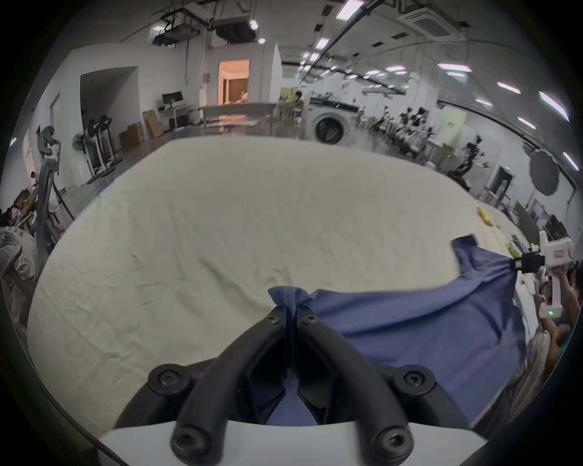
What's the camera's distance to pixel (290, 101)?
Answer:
Approx. 194.4 inches.
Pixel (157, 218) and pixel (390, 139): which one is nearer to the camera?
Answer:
Pixel (157, 218).
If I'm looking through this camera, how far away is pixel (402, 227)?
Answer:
Approx. 14.1 inches.
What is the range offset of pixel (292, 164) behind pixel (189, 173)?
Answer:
Approx. 3.7 inches.
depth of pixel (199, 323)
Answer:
Approx. 6.8 inches.
